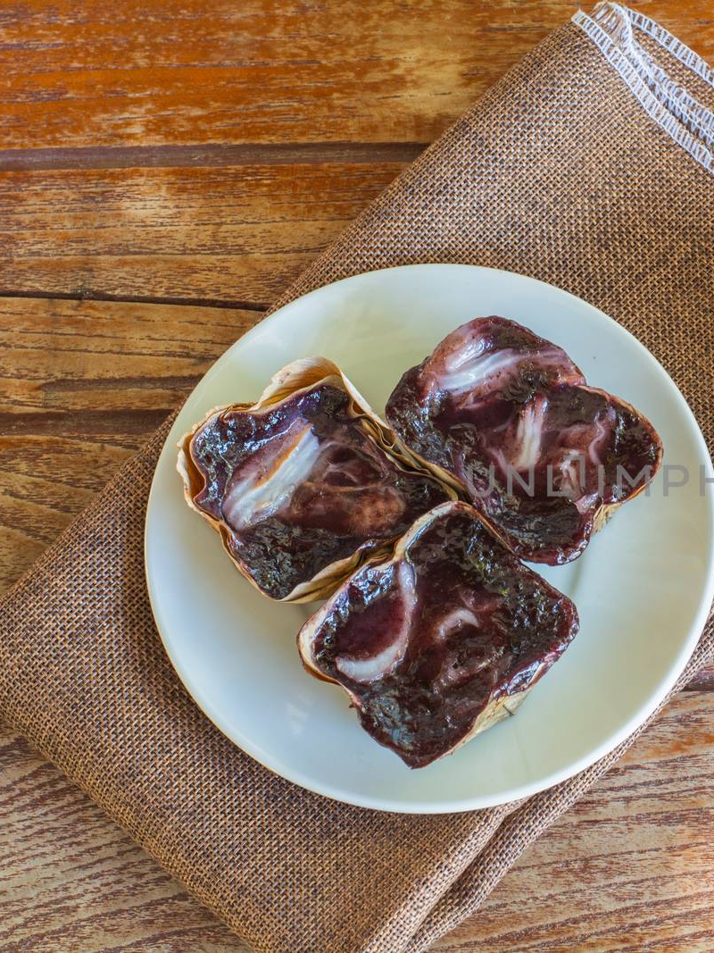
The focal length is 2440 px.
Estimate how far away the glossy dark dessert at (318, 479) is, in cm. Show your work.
Edges: (227, 553), (390, 428)
Physical span ≈ 6.0 cm
Span in pixels = √((390 − 227)² + (553 − 428)²) = 205 px
Depth = focal length × physical span ÷ span in pixels = 2440 × 6.0 ÷ 205 = 71.4 cm
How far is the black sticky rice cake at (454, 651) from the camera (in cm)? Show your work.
Edges: (520, 559), (361, 725)
Physical span ≈ 6.6 cm
Span in pixels = √((520 − 361)² + (725 − 559)²) = 230 px
Depth = focal length × physical span ÷ span in pixels = 2440 × 6.6 ÷ 230 = 70.0 cm
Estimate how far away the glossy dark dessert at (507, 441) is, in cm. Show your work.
Edges: (436, 346), (609, 514)
Physical span ≈ 7.0 cm
Span in pixels = √((609 − 436)² + (514 − 346)²) = 241 px
Depth = focal length × physical span ÷ span in pixels = 2440 × 7.0 ÷ 241 = 70.9 cm
